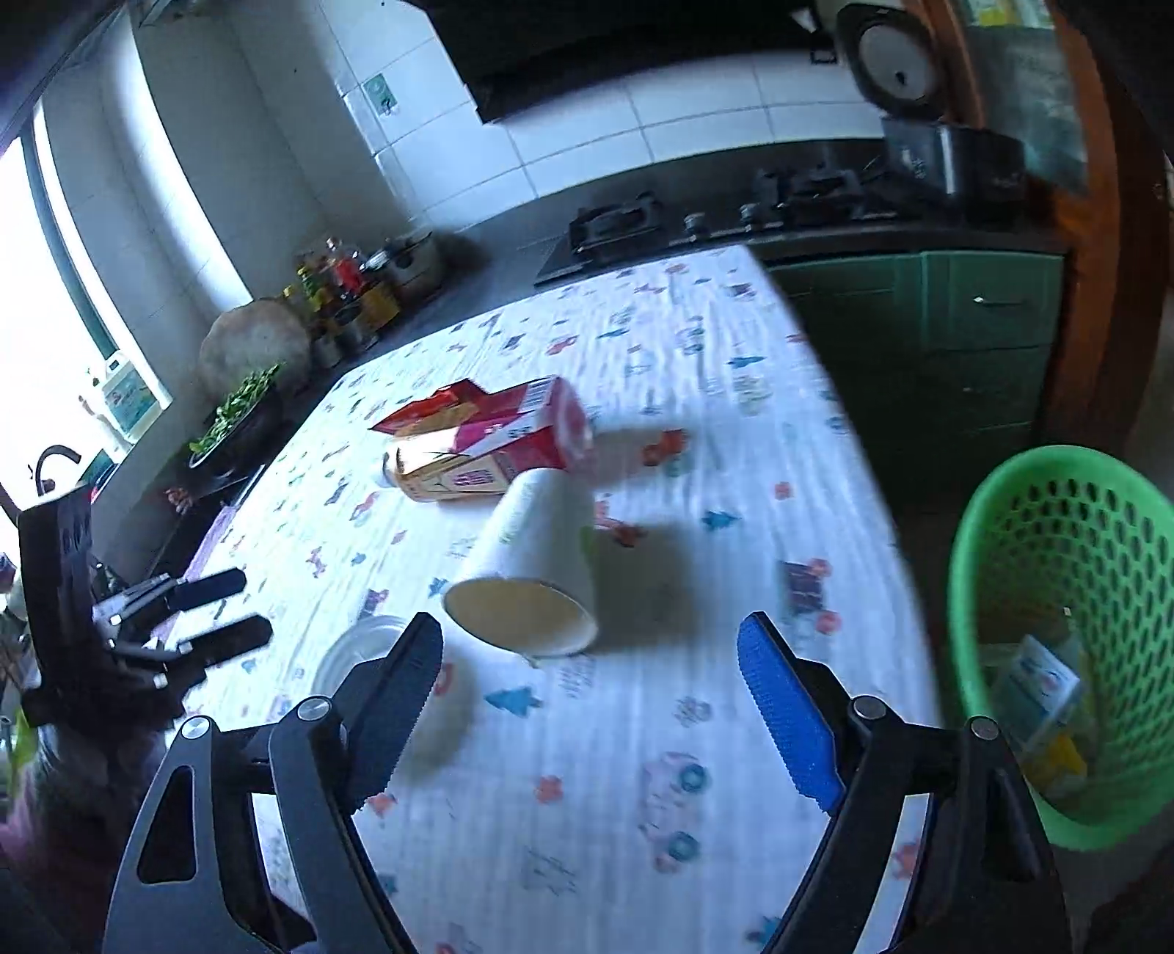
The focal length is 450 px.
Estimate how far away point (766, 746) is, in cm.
15.5
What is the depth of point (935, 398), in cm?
69.9
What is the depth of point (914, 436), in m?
0.778
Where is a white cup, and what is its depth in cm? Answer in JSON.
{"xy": [523, 594], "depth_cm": 19.2}
